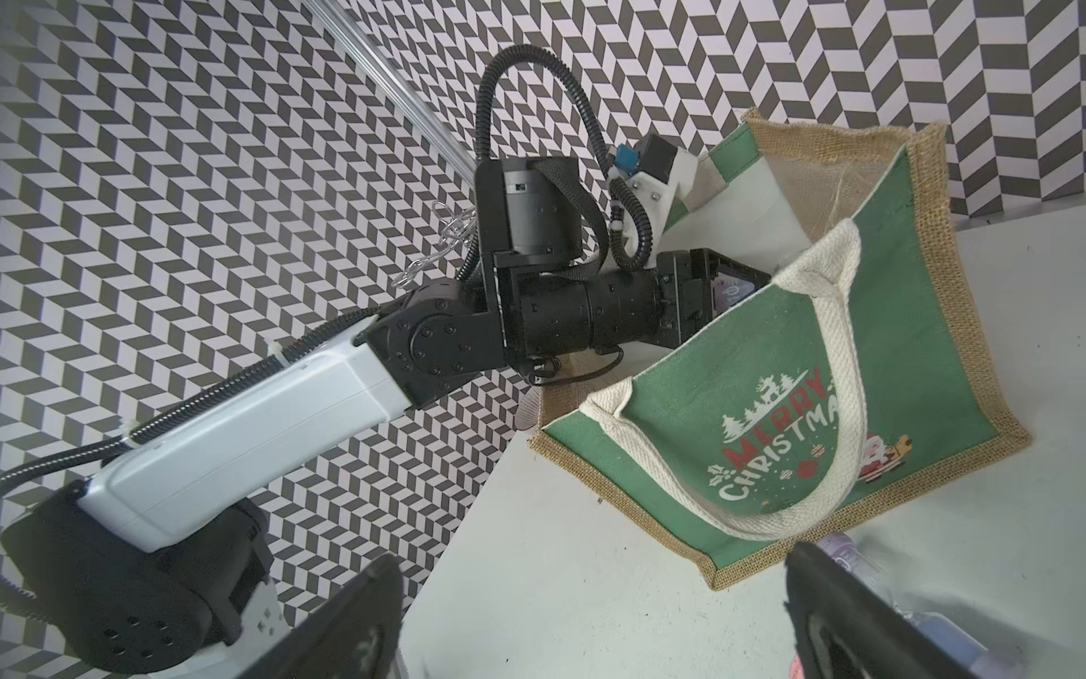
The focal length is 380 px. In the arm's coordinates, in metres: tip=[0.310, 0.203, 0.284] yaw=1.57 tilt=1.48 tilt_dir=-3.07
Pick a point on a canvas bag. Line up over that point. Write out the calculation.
Canvas bag: pixel (752, 482)
Going straight down, the gripper lands: below the picture
Gap right in the picture ~ 0.024 m
Gap up in the picture ~ 0.119 m
Picture right, in the arm's axes = (cos(yaw), sin(yaw)) = (cos(1.57), sin(1.57)) = (0.001, 1.000)
Picture up, in the arm's axes = (-sin(yaw), cos(yaw)) = (-1.000, 0.001)
Move = gap right * picture right + gap up * picture up = 0.024 * (0.001, 1.000) + 0.119 * (-1.000, 0.001) = (-0.119, 0.024) m
New position = tip + move = (0.310, 0.203) + (-0.119, 0.024) = (0.191, 0.227) m
Length of the move = sqrt((-0.119)**2 + 0.024**2) = 0.121 m
Already lined up (within 0.02 m)? 0.121 >= 0.02, so no
